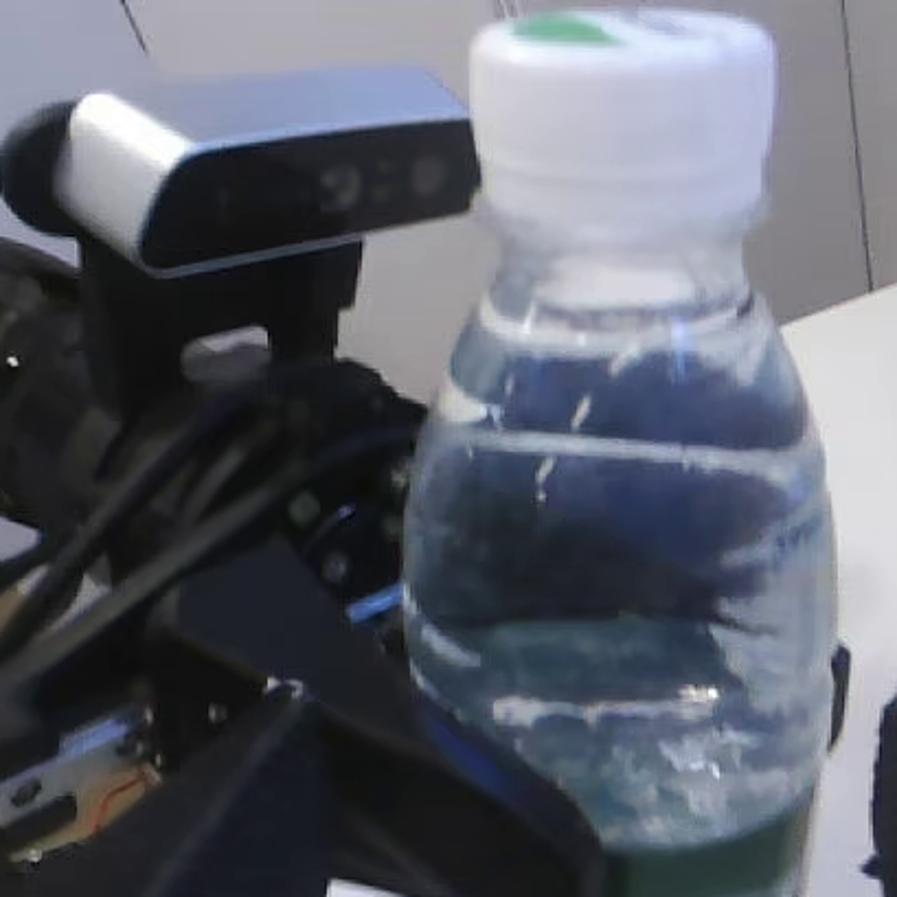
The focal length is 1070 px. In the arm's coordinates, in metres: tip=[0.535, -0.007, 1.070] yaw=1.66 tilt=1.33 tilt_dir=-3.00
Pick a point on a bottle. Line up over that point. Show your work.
Bottle: pixel (623, 547)
Where the gripper would land: (627, 824)
Offset right in the picture ~ 0.005 m
Offset up in the picture ~ 0.017 m
Picture right, in the arm's axes = (cos(yaw), sin(yaw)) = (cos(1.66), sin(1.66)) = (-0.089, 0.996)
Picture up, in the arm's axes = (-sin(yaw), cos(yaw)) = (-0.996, -0.089)
Move = offset right * picture right + offset up * picture up = 0.005 * (-0.089, 0.996) + 0.017 * (-0.996, -0.089) = (-0.017, 0.003) m
Target = tip + move = (0.535, -0.007) + (-0.017, 0.003) = (0.518, -0.004) m
Distance to move = sqrt((-0.017)**2 + 0.003**2) = 0.017 m
Lined up before the move (within 0.02 m)? 0.017 < 0.02, so yes
